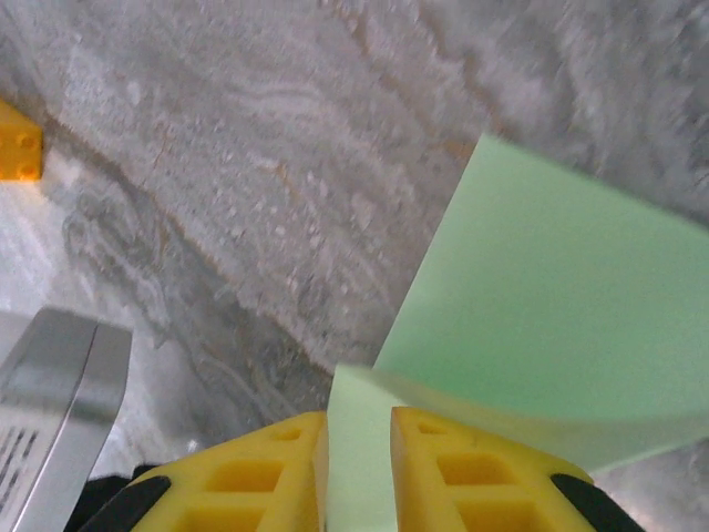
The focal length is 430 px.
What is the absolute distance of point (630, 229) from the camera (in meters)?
0.092

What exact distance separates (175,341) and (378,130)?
138 mm

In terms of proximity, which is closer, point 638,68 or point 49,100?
point 638,68

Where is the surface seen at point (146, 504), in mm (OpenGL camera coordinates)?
(-28, -32, -57)

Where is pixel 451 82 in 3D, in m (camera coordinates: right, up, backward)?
(0.024, 0.046, -0.108)

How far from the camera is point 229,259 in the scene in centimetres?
16.7

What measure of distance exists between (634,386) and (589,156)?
5.2cm

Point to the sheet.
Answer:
(543, 321)

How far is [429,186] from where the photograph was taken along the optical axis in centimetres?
11.6

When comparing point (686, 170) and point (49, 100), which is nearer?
point (686, 170)

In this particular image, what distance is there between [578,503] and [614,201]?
64 millimetres

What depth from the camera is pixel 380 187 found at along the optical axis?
124 millimetres

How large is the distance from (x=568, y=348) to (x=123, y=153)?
0.197 metres

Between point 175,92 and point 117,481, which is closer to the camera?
point 117,481

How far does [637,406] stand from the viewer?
9.6cm

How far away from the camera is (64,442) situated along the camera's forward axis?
9.3 cm

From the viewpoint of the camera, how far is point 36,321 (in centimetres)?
10.4

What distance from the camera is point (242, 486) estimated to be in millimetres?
72
